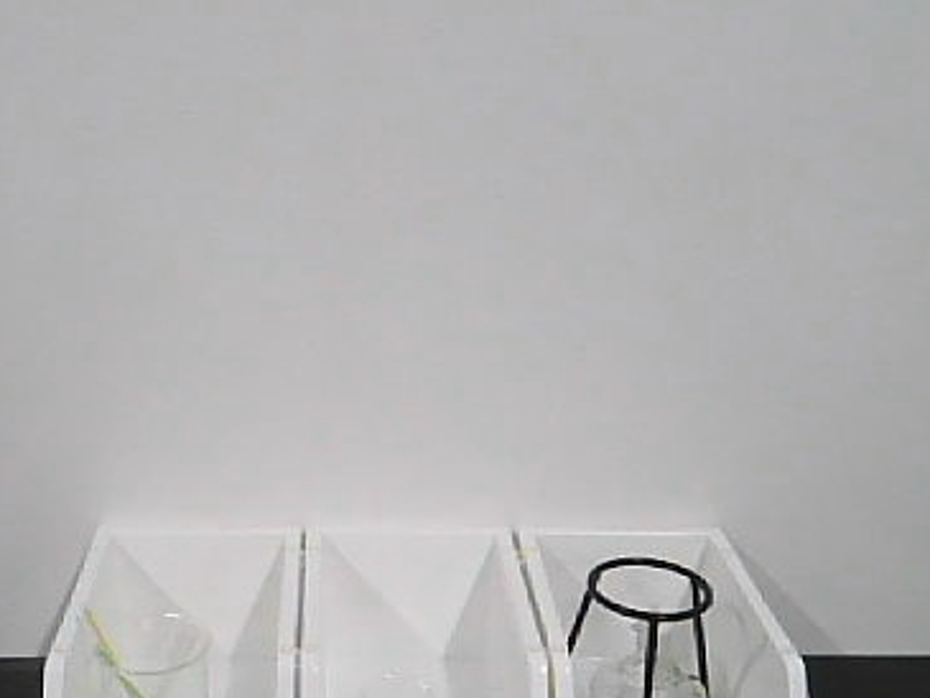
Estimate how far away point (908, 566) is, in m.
0.970
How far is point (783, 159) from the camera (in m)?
0.843
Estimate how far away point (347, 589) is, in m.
0.953
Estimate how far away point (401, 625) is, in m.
0.966
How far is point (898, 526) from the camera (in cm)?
95.1
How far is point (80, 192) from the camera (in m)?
0.841
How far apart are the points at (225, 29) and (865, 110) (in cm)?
42.2
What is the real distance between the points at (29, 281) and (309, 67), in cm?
23.8
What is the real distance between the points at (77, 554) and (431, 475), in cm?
27.2
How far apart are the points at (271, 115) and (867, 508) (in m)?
0.527
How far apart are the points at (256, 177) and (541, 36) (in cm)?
20.5
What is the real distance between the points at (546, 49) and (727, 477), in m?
0.335
